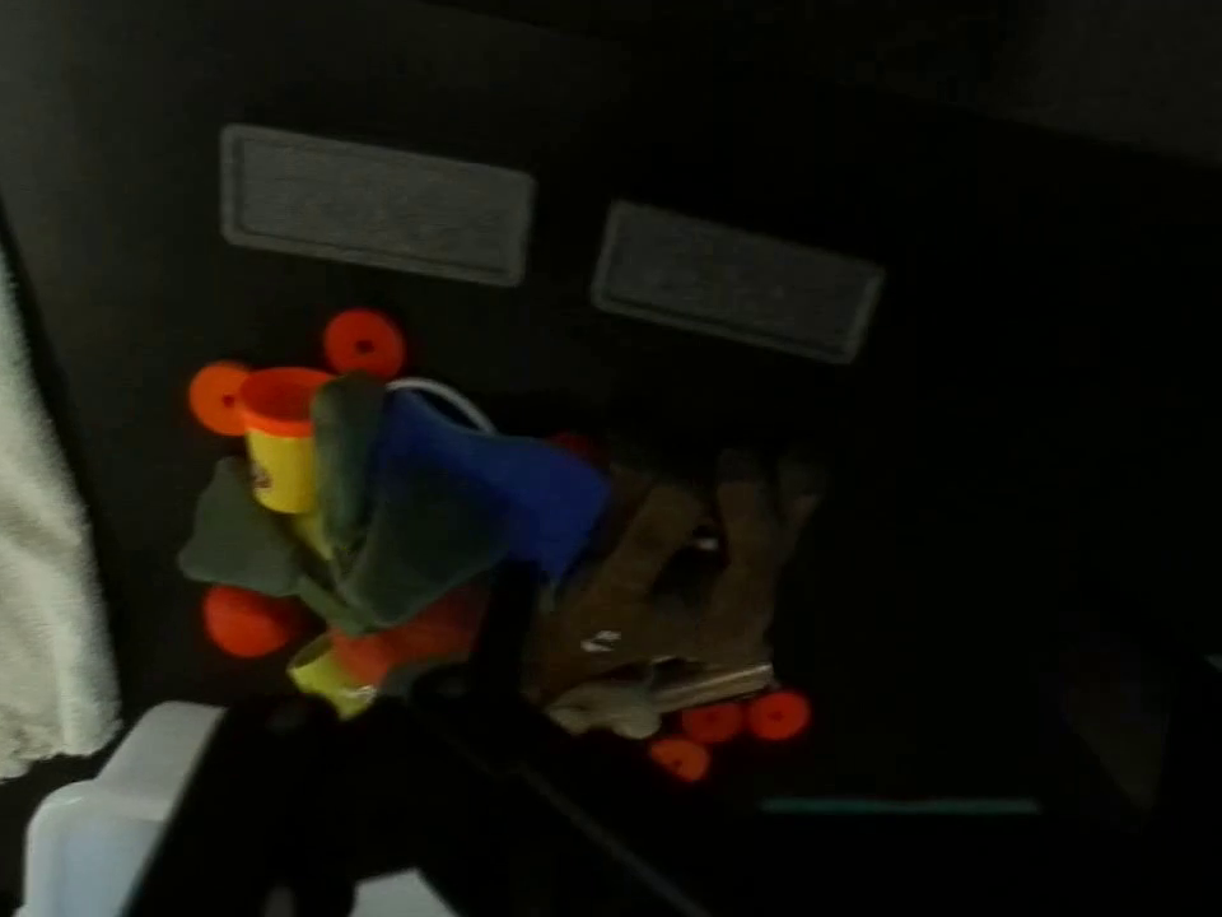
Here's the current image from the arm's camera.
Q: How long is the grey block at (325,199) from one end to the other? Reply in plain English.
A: 12.8 cm or so.
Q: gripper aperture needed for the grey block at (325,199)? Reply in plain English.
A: 4.9 cm, roughly.
